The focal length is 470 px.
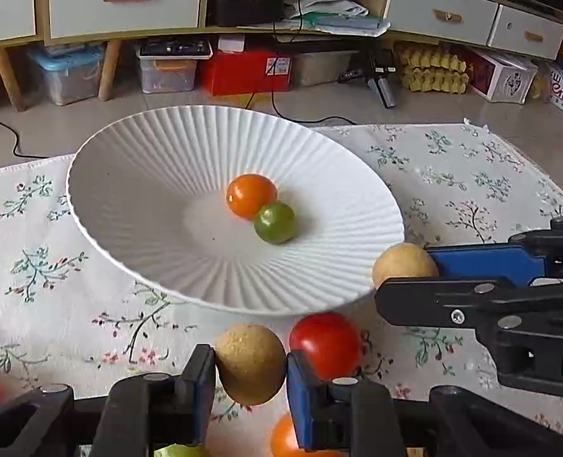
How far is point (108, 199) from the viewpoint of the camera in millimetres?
260

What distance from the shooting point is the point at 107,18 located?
951 millimetres

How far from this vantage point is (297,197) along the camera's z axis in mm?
335

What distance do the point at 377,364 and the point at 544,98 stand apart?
1976mm

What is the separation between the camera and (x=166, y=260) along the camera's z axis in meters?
0.241

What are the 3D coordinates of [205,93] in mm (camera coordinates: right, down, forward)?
(-197, -356, 1200)

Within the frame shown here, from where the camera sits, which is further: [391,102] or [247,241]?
[391,102]

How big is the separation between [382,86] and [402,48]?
206mm

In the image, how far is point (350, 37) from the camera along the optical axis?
4.227 feet

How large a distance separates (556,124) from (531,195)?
151.5 centimetres

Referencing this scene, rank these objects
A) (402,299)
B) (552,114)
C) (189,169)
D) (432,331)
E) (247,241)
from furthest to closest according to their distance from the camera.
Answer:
1. (552,114)
2. (189,169)
3. (247,241)
4. (432,331)
5. (402,299)

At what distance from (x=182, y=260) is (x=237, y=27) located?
38.87 inches

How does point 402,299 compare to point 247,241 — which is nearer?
point 402,299

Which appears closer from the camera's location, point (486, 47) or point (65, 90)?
point (65, 90)

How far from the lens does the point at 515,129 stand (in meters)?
1.470

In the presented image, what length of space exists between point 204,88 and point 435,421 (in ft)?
4.020

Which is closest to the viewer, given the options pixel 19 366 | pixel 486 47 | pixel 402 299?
pixel 402 299

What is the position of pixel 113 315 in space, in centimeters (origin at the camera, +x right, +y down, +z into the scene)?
(-9.3, 4.8, 24.6)

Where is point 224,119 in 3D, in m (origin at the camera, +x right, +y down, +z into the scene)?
(-0.043, -0.084, 0.356)

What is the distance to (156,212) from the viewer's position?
0.949 feet

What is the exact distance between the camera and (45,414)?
0.080 metres

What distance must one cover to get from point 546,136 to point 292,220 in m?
1.580

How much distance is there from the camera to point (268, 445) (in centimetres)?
20.4
